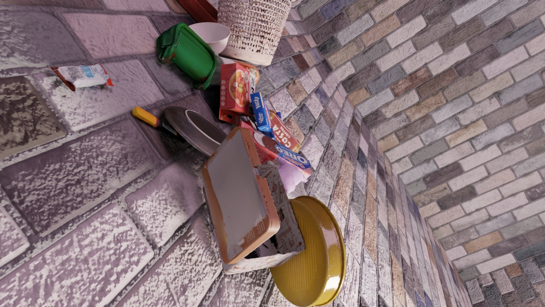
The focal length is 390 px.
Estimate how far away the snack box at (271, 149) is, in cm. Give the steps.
Opposite edges: (240, 126), (310, 168)
Actual size ≈ 19.2 cm
Size in pixels = √((310 − 240)² + (168 − 126)²) = 82 px
Distance = focal length × actual size / size in pixels = 390 × 19.2 / 82 = 91.3 cm
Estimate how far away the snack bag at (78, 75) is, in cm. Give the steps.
Opposite edges: (51, 67), (113, 85)
Actual size ≈ 9.7 cm
Size in pixels = √((113 − 51)² + (85 − 67)²) = 65 px
Distance = focal length × actual size / size in pixels = 390 × 9.7 / 65 = 58.2 cm
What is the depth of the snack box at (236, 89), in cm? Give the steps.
Opposite edges: (239, 62), (237, 124)
Actual size ≈ 14.9 cm
Size in pixels = √((239 − 237)² + (124 − 62)²) = 62 px
Distance = focal length × actual size / size in pixels = 390 × 14.9 / 62 = 93.7 cm
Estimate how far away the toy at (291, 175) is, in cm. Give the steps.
Opposite edges: (275, 158), (294, 189)
Actual size ≈ 7.5 cm
Size in pixels = √((294 − 275)² + (189 − 158)²) = 36 px
Distance = focal length × actual size / size in pixels = 390 × 7.5 / 36 = 81.2 cm
